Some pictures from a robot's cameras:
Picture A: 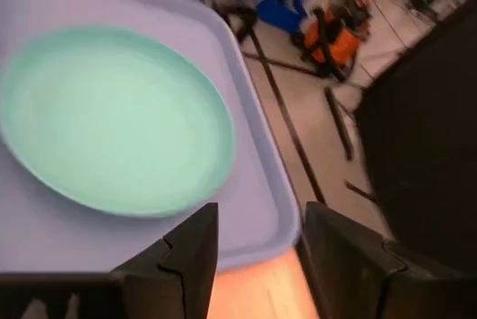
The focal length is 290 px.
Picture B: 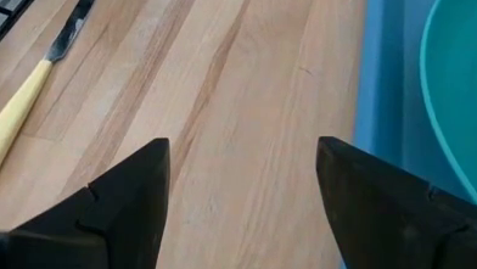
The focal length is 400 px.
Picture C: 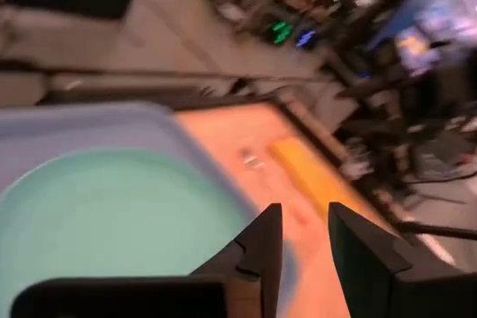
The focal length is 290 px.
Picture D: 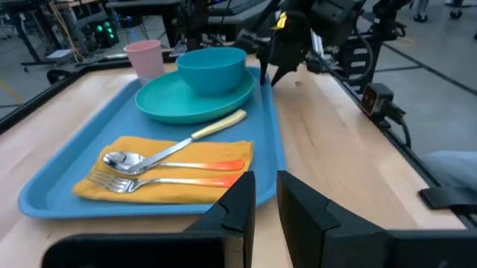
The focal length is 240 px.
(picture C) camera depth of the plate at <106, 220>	29.5 cm
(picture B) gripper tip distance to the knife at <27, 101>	23.2 cm
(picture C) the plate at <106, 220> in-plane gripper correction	18.7 cm left, then 10.2 cm down
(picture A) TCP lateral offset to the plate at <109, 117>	15.2 cm left
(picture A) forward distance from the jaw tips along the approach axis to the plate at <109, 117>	23.2 cm
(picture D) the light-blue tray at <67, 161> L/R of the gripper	left
